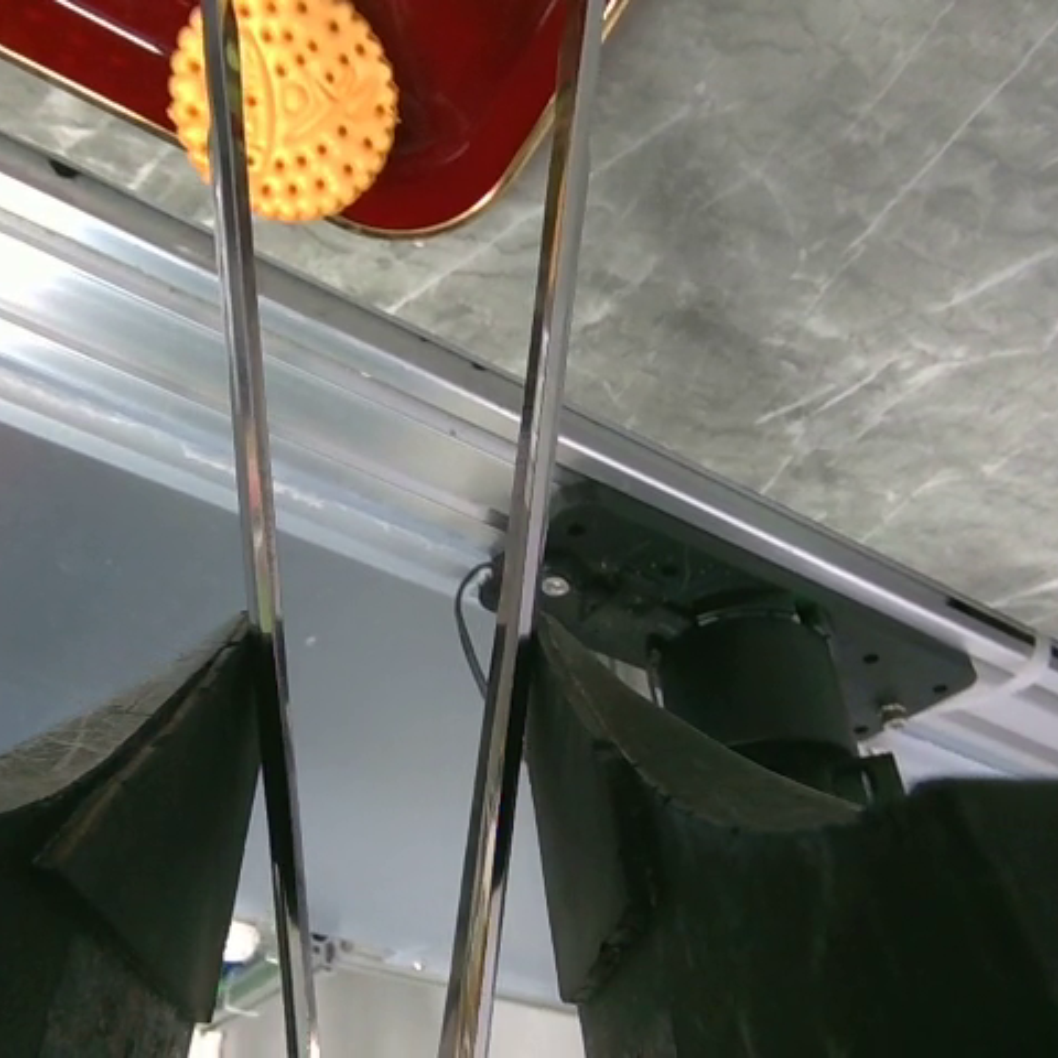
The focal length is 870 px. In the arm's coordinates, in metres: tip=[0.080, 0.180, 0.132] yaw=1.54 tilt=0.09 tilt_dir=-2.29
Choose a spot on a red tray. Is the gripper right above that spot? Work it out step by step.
Red tray: pixel (474, 60)
Going straight down, the gripper lands at: (441, 259)
Gap right in the image ≈ 0.007 m
Gap up in the image ≈ 0.052 m
Image right, in the arm's axes = (cos(yaw), sin(yaw)) = (cos(1.54), sin(1.54)) = (0.031, 1.000)
Image up, in the arm's axes = (-sin(yaw), cos(yaw)) = (-1.000, 0.031)
Move = gap right · image right + gap up · image up = 0.007 · (0.031, 1.000) + 0.052 · (-1.000, 0.031) = (-0.052, 0.009) m
New position = tip + move = (0.080, 0.180) + (-0.052, 0.009) = (0.028, 0.189) m
Length of the move = √((-0.052)² + 0.009²) = 0.053 m
Lined up (within 0.02 m)? 0.053 ≥ 0.02, so no
